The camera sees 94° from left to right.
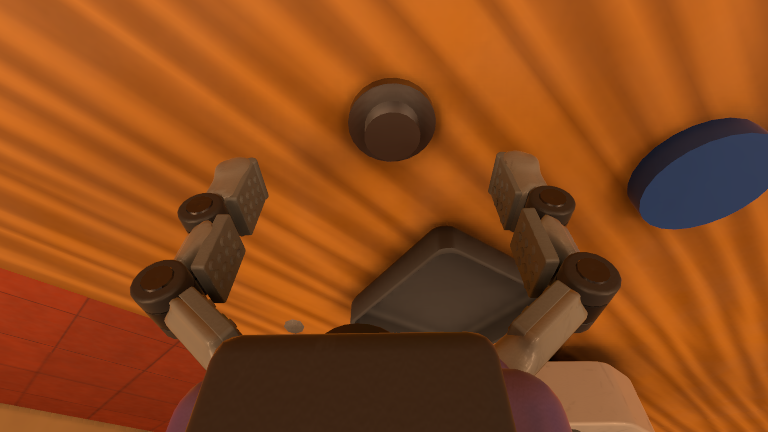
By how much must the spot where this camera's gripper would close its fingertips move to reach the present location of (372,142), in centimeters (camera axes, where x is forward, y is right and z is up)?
(1.2, -0.2, 1.3)

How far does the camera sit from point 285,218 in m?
0.19

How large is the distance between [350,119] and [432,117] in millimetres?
33

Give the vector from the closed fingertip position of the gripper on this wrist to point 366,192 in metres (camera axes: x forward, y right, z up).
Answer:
(0.049, -0.006, -0.004)

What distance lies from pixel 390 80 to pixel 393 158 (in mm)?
30

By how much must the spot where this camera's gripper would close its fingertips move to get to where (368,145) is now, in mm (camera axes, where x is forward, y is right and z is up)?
(13, -4, 12)

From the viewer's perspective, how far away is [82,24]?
0.407 feet

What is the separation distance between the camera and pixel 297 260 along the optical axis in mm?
217

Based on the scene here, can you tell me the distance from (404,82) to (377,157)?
0.04 metres

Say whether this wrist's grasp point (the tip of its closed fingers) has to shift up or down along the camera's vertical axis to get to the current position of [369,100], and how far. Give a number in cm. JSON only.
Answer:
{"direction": "up", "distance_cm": 2.9}

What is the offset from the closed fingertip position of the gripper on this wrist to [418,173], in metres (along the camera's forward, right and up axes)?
(0.041, 0.019, 0.005)

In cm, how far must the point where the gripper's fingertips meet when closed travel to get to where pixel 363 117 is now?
2.9

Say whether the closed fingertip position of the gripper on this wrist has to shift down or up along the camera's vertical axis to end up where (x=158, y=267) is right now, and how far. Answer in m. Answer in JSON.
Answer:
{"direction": "down", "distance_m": 0.028}

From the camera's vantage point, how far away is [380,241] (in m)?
0.20

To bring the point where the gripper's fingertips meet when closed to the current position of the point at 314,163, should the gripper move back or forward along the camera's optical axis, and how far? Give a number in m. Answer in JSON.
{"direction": "forward", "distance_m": 0.037}

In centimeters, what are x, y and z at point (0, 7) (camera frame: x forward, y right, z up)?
(12.0, -12.9, 7.0)

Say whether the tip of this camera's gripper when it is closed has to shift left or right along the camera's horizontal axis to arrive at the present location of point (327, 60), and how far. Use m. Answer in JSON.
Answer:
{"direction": "left", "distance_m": 0.019}

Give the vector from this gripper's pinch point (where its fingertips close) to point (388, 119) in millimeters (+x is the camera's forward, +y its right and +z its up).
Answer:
(5, 4, 21)

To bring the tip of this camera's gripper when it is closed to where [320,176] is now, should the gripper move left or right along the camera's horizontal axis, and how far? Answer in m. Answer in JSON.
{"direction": "left", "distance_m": 0.028}

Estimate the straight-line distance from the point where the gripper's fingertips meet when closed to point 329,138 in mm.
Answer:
39
